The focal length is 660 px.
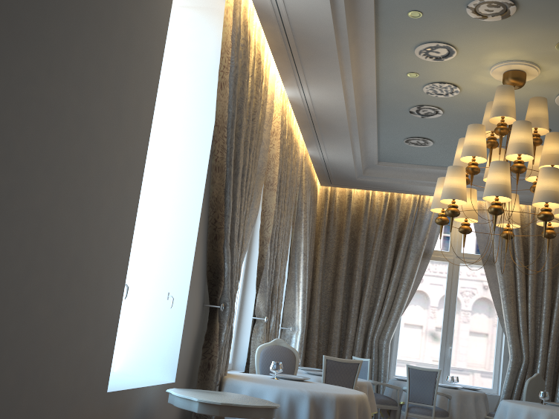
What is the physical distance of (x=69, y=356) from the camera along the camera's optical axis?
11.4ft

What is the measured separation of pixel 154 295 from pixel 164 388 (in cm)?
82

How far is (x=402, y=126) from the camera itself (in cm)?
917

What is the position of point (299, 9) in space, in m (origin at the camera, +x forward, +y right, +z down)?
(5.81, 0.18, -1.74)

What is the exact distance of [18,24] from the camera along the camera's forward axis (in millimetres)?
2788

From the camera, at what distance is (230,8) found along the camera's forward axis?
5.65 m

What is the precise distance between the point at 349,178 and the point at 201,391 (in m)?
6.86

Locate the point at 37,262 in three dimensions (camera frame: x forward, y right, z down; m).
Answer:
(3.09, -1.14, 0.25)

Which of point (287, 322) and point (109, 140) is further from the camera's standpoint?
point (287, 322)

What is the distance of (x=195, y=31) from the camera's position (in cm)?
597

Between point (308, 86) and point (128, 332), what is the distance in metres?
3.53

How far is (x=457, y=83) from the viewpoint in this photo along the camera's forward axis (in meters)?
7.52

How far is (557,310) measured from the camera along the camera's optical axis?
36.0ft

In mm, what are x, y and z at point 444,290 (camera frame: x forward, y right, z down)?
(18042, 4522, 2237)

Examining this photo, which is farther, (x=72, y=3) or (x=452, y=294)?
(x=452, y=294)

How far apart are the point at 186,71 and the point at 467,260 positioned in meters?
7.56

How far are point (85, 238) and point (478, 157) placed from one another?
446 cm

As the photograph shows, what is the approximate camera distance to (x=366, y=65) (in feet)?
23.8

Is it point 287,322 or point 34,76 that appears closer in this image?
point 34,76

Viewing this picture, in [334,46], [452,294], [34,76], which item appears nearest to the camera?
[34,76]

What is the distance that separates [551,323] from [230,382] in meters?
7.25

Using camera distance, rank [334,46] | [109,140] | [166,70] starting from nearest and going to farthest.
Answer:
1. [109,140]
2. [166,70]
3. [334,46]

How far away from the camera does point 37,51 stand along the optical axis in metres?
2.95
